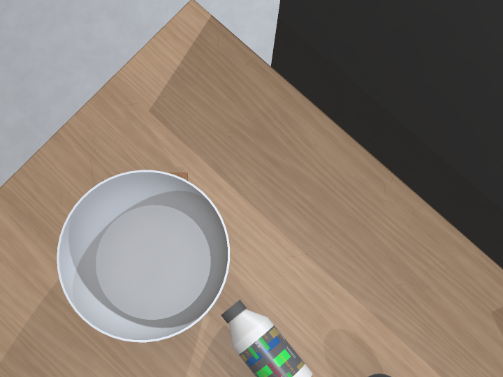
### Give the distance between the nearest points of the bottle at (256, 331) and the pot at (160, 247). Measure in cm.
1.9 centimeters

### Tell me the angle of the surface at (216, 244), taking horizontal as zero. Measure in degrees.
66°

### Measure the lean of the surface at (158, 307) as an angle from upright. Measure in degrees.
90°

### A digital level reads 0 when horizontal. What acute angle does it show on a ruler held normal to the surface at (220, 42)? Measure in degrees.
90°

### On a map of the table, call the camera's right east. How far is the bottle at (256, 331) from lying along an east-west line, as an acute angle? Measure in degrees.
51°

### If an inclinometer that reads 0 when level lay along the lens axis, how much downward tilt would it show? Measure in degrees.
79°

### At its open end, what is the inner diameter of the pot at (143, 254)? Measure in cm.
19.1 centimeters

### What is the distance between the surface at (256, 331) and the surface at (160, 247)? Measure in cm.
16.8 centimeters

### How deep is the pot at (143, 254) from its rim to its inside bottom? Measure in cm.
9.6 centimeters

